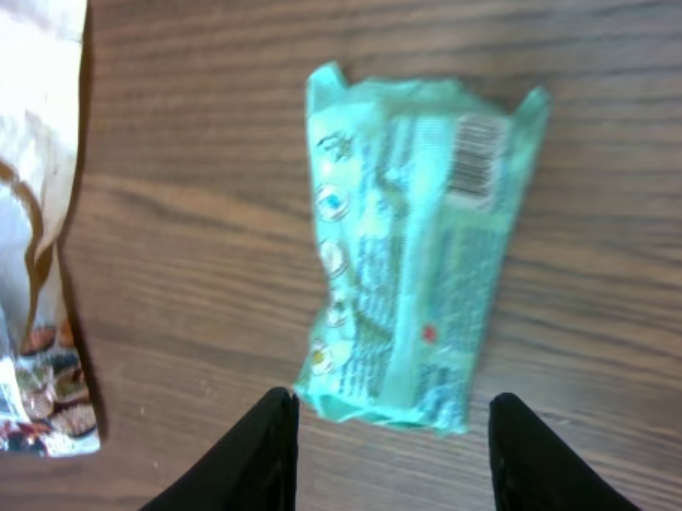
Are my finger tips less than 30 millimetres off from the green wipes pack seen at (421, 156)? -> No.
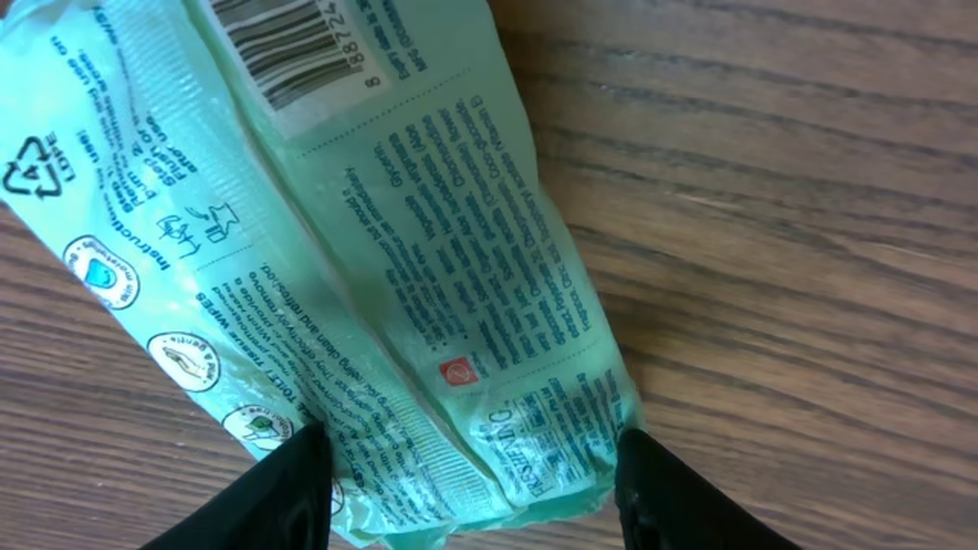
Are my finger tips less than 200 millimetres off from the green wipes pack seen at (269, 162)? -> Yes.
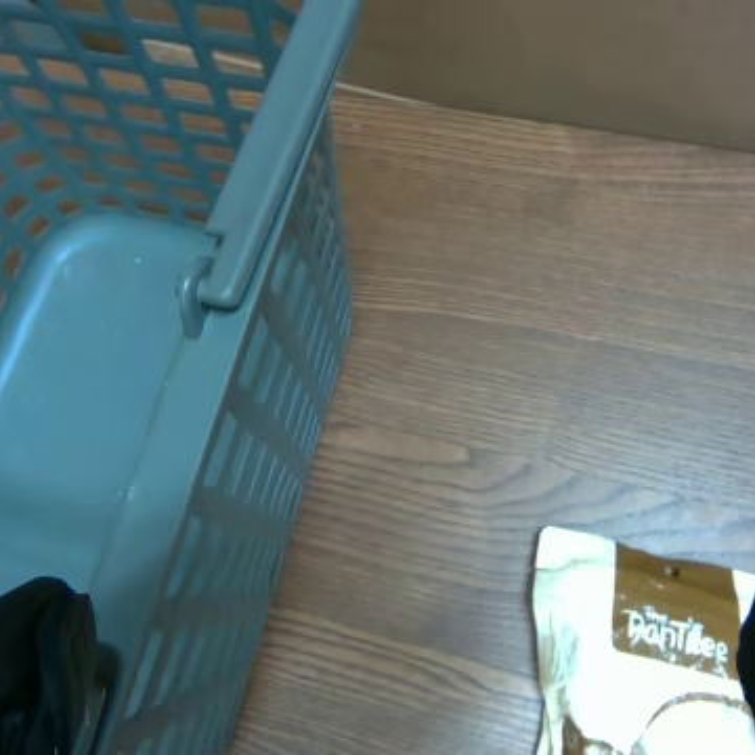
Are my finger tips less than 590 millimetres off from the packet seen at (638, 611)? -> Yes.
